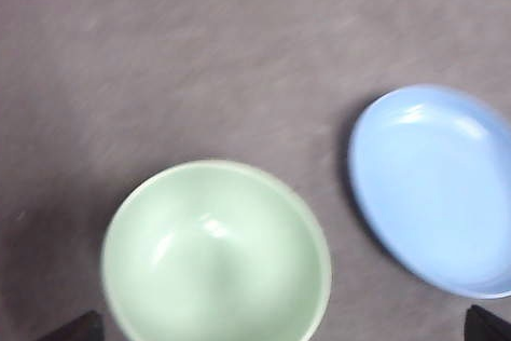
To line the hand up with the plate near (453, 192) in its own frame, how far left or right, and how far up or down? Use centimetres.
right by 14.9 cm, down by 7.3 cm
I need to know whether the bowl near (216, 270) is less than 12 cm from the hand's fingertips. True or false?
false
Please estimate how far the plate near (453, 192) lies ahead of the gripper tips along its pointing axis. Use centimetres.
31.3 cm
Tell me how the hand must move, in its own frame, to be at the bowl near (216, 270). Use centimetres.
left by 5.0 cm, down by 9.2 cm, forward by 20.0 cm
